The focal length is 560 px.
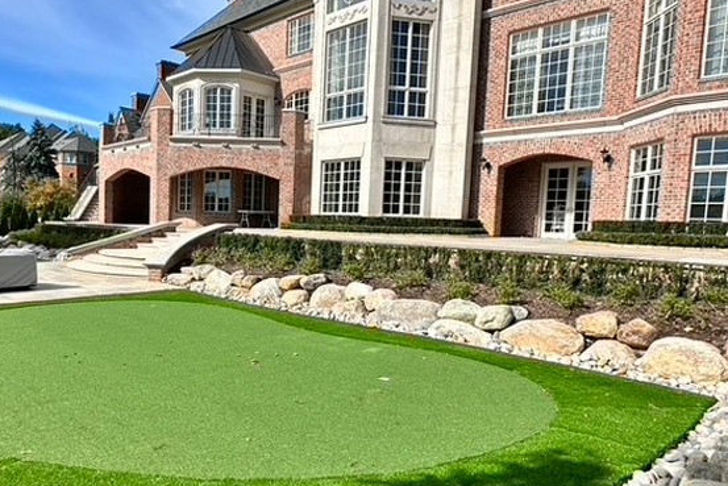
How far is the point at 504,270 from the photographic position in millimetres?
9953

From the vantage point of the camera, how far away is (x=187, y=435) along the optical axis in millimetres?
4204

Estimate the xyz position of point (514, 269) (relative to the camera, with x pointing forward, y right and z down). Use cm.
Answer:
(985, 234, 40)

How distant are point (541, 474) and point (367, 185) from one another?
14.9m

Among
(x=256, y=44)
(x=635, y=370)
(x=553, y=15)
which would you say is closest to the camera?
(x=635, y=370)

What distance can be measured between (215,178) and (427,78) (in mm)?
9099

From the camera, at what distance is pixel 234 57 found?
848 inches

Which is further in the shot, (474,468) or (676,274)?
(676,274)

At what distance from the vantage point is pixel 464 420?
16.6 feet

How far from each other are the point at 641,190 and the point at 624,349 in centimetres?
881

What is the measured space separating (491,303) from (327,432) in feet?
17.9

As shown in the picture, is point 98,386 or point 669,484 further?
point 98,386

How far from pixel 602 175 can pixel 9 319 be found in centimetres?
1462

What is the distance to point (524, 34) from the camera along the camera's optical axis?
1790 centimetres

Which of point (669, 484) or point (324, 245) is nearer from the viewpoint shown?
point (669, 484)

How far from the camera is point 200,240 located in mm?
14413

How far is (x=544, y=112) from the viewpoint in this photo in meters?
17.6

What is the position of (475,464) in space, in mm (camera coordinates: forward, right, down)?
(4150, 715, 1509)

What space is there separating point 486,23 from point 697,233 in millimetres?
9323

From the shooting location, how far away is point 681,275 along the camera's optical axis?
857cm

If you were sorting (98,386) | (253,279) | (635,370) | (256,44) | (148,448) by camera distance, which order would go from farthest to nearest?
(256,44)
(253,279)
(635,370)
(98,386)
(148,448)

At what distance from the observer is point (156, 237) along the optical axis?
55.3ft

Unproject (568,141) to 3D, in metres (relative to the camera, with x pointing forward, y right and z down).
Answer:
(16.95, 5.52, -2.91)
